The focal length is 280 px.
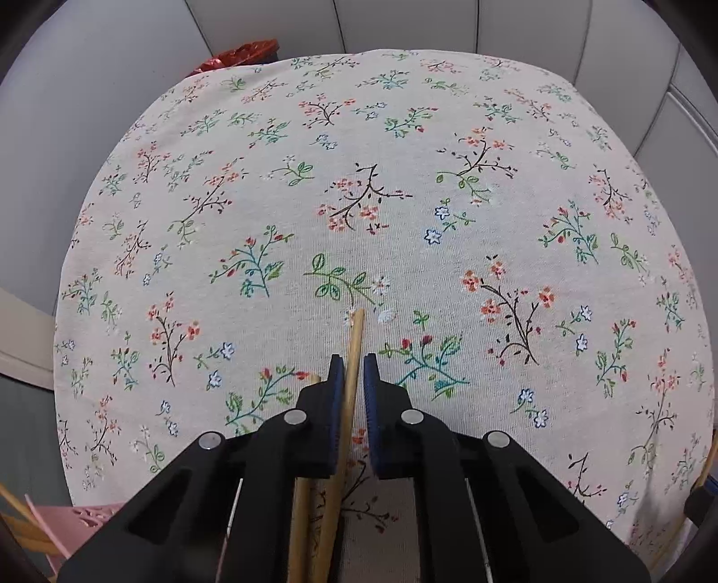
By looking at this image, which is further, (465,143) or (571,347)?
(465,143)

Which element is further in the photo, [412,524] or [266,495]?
[412,524]

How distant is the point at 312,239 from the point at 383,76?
0.663 ft

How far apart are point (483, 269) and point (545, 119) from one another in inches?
7.21

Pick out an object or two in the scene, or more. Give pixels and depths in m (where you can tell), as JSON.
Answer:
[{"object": "pink perforated holder", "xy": [85, 515]}, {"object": "floral tablecloth", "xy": [448, 157], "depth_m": 0.161}, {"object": "wooden chopstick", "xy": [352, 354], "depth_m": 0.126}]

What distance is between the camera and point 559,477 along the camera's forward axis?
86 mm

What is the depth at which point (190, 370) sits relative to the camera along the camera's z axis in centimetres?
13.6

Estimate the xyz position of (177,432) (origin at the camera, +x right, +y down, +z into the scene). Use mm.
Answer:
(-104, 80, 123)

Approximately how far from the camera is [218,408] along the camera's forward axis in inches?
4.97

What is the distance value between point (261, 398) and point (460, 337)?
10.1 cm

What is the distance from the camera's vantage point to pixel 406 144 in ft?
0.55

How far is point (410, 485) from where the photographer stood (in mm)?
101

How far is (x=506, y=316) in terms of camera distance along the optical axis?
0.12 metres

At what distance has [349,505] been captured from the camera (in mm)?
101

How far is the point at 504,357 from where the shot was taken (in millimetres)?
115

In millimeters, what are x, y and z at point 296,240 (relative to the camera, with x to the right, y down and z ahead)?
(-33, -32, 153)

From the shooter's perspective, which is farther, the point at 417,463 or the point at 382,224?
the point at 382,224

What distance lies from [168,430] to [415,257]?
17.6 centimetres
